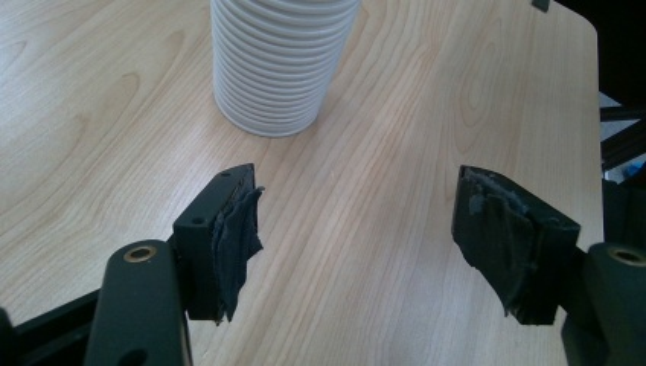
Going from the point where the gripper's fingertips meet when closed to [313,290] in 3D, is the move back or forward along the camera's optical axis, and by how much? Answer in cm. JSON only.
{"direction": "forward", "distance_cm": 6.4}

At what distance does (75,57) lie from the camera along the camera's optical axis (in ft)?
0.678

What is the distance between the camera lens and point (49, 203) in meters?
0.165

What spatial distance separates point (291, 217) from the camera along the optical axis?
0.193 metres

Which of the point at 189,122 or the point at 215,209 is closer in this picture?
the point at 215,209

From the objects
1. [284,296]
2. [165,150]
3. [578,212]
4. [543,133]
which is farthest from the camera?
[543,133]

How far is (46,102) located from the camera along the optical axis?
0.618 ft

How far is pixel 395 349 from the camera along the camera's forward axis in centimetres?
17.3

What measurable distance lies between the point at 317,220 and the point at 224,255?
0.400 feet

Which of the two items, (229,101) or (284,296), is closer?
(284,296)

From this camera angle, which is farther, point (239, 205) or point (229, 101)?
point (229, 101)

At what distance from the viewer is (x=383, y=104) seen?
252 millimetres

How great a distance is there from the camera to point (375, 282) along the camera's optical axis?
0.187 m

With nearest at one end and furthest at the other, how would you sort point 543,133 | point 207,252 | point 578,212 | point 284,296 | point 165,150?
1. point 207,252
2. point 284,296
3. point 165,150
4. point 578,212
5. point 543,133

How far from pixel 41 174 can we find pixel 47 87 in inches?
2.30

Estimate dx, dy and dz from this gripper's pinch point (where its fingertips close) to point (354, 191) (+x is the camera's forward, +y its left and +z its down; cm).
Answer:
(9.9, -1.0, -0.1)

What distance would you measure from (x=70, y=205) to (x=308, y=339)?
13.9 centimetres

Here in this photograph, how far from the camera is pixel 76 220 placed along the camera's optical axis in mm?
164

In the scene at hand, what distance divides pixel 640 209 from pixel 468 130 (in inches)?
6.47

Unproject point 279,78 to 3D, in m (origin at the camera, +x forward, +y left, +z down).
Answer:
(0.169, 0.021, -0.053)

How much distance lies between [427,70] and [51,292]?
0.292 metres

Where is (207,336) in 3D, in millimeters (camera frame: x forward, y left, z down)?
(155, 54, 73)

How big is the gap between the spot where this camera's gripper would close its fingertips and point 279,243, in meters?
0.084

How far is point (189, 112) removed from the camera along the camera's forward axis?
8.21 inches

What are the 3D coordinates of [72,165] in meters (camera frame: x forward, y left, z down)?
(0.176, 0.134, -0.009)

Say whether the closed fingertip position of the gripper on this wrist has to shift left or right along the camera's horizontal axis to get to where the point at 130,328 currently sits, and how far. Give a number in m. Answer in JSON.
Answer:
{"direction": "left", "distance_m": 0.040}

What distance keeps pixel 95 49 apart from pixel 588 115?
41.7 cm
